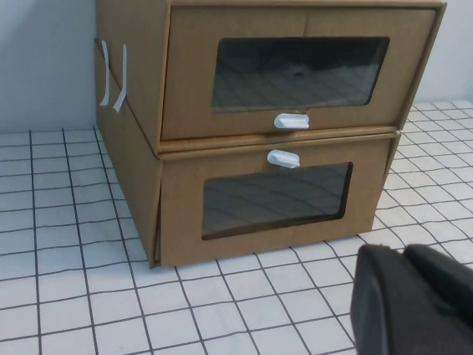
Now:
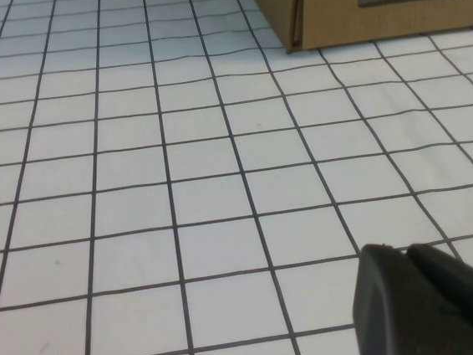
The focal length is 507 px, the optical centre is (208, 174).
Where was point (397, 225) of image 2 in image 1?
out of view
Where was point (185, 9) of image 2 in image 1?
[69, 213]
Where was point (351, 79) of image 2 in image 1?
[196, 298]
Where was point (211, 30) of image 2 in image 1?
[89, 239]
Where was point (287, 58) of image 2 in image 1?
[150, 273]
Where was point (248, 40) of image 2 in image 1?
[120, 252]
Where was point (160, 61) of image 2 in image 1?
[44, 274]
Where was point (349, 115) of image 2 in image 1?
[191, 337]
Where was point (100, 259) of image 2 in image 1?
out of view
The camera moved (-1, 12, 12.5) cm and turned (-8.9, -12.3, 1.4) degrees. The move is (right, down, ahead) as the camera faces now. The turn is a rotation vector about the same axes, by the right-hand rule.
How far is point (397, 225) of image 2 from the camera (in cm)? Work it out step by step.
Same point in image 1: out of view, so can't triangulate
Estimated depth ≈ 28.7 cm
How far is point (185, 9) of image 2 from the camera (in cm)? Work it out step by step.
Same point in image 1: (69, 213)
Lens distortion: small
Corrected for the turn = (69, 213) rotated by (8.9, 12.3, -1.4) degrees = (181, 136)
Disparity in y = 136 − 9 = 127 px
Pixels from centre = 136 − 174 = -38 px
Depth = (focal length × move down − pixels from centre × move ahead) / disparity = (507 × 12 − (-38) × 12.5) / 127 = (6084 − (-475)) / 127 = 6559 / 127 = 51.6 cm
